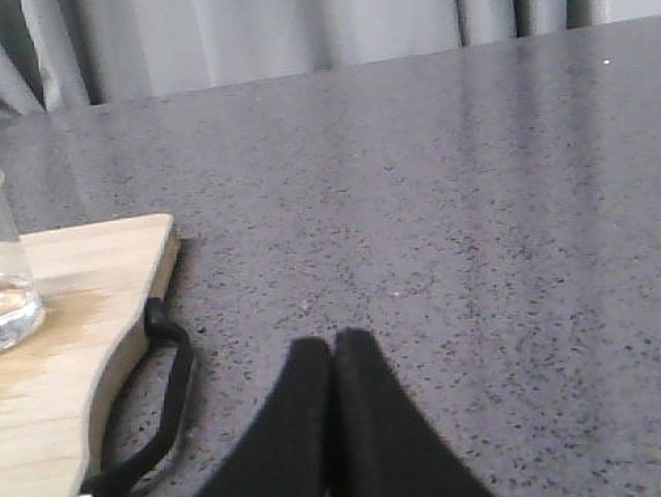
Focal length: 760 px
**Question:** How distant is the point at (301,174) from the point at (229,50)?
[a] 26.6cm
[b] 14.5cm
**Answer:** a

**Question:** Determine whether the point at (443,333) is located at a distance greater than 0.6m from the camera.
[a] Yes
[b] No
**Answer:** b

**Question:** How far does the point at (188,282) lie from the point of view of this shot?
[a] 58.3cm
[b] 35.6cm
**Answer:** b

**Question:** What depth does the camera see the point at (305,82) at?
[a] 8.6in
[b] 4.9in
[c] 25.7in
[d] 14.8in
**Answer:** c

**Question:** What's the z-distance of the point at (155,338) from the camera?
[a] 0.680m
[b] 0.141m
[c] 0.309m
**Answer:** c

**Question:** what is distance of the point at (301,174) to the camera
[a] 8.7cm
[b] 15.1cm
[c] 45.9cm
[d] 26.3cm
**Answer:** c

